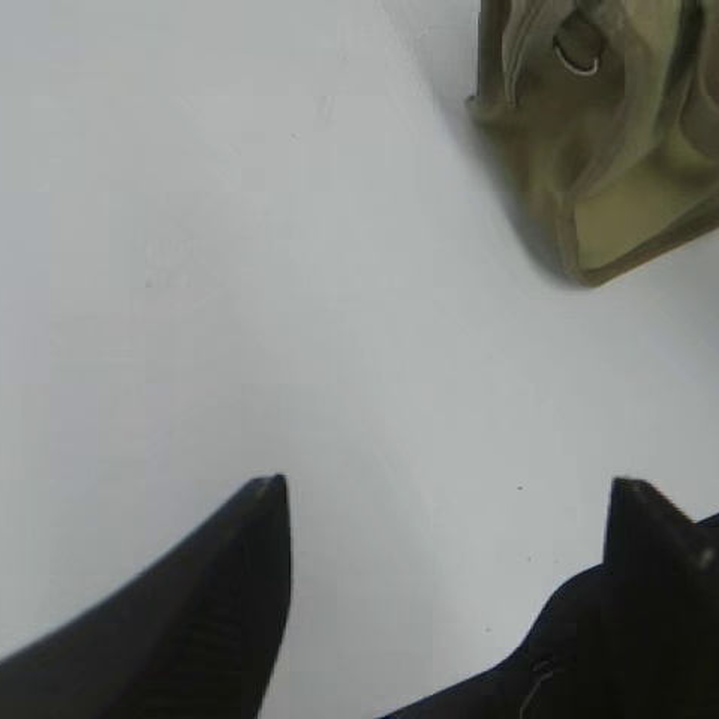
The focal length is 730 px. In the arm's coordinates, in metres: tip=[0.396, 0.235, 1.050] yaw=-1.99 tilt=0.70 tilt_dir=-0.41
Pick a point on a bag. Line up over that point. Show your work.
Bag: at (644, 120)
Going straight down, the gripper lands at: (445, 573)
Gap right in the picture ≈ 0.090 m
Gap up in the picture ≈ 0.192 m
Picture right, in the arm's axes = (cos(yaw), sin(yaw)) = (cos(-1.99), sin(-1.99)) = (-0.407, -0.913)
Picture up, in the arm's axes = (-sin(yaw), cos(yaw)) = (0.913, -0.407)
Move = gap right × picture right + gap up × picture up = 0.090 × (-0.407, -0.913) + 0.192 × (0.913, -0.407) = (0.139, -0.160) m
New position = tip + move = (0.396, 0.235) + (0.139, -0.160) = (0.535, 0.075) m
Distance to move = √(0.139² + (-0.160)²) = 0.212 m
Lined up to begin with (within 0.02 m)? 0.212 ≥ 0.02, so no
